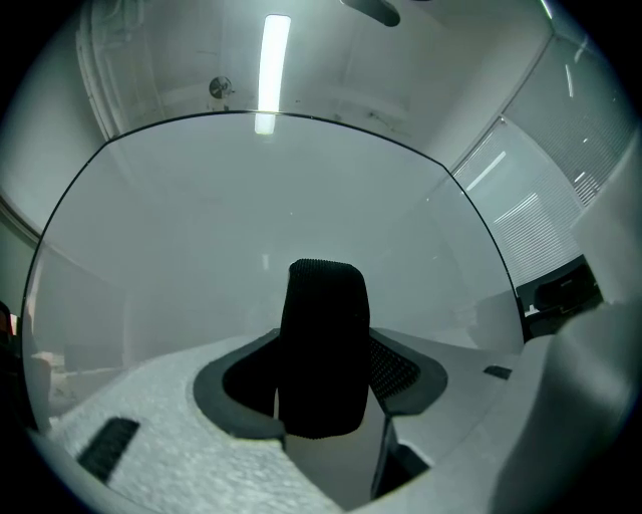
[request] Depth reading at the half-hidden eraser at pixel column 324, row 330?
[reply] 4 inches
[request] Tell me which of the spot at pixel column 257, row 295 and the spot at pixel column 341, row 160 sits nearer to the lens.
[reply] The spot at pixel column 257, row 295
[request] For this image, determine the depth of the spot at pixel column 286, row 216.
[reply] 6 inches
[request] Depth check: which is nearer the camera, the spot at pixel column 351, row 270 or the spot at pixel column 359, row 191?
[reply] The spot at pixel column 351, row 270
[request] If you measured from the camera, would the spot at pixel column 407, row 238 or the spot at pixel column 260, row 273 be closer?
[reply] The spot at pixel column 260, row 273
